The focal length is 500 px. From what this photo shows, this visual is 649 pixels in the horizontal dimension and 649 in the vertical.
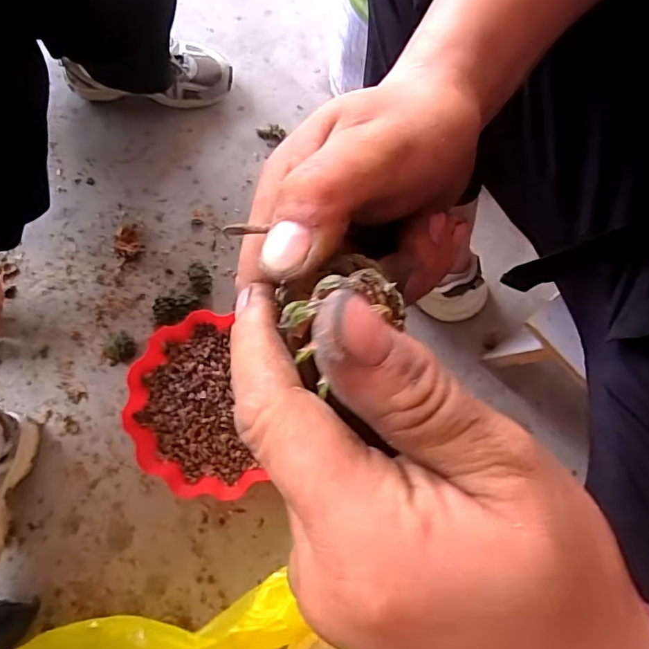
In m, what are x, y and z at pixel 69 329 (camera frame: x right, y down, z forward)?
(-0.373, 0.007, 0.704)

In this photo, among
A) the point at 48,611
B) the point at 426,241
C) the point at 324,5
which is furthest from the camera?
the point at 324,5

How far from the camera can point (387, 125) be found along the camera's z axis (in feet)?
0.527

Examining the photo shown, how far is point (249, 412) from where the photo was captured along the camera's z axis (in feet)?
0.422

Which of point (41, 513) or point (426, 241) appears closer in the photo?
point (426, 241)

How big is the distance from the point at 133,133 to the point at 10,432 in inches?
18.78

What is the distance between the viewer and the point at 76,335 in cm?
70.4

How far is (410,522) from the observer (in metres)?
0.118

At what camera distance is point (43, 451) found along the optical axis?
0.670 meters

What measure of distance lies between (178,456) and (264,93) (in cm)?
58.0

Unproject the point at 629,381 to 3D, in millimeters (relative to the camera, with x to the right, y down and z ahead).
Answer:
(218, 39, 388)

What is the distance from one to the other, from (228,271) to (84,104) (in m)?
0.379

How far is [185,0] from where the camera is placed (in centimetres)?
79.5

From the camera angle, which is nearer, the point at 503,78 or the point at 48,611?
the point at 503,78

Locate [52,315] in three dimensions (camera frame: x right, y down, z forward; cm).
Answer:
(-40.0, -1.3, 70.4)

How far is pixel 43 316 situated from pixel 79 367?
95mm

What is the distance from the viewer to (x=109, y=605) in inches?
25.70

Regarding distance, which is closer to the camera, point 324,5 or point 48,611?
point 48,611

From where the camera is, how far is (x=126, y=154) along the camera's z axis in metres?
0.755

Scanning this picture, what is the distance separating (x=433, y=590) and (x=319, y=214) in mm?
97

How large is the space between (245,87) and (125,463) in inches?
23.89

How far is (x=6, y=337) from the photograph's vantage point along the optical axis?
696 mm

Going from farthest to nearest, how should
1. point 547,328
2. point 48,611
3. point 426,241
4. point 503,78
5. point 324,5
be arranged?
point 324,5 → point 48,611 → point 547,328 → point 503,78 → point 426,241
